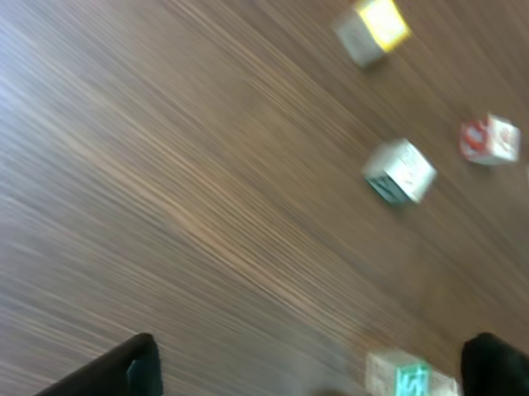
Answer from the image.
Q: To group a napkin with the green-and-white cube at (x=397, y=372), which side of the photo, left or right, should it be placed on?
A) left B) right
A: B) right
Q: Were the cream cube at (x=401, y=174) exchanged with an item placed at the very middle of the picture, in which direction, right or left, would the cream cube at (x=401, y=174) be carried?
A) left B) right
A: A) left
Q: Which half of the picture would contain the cream cube at (x=401, y=174), right or left, after a flip that keeps the top and bottom edges where they are?
A) left B) right
A: A) left
Q: Reading the picture as a north-up map, is the cream cube at (x=401, y=174) further south than the green-and-white cube at (x=397, y=372)?
A) yes B) no
A: B) no
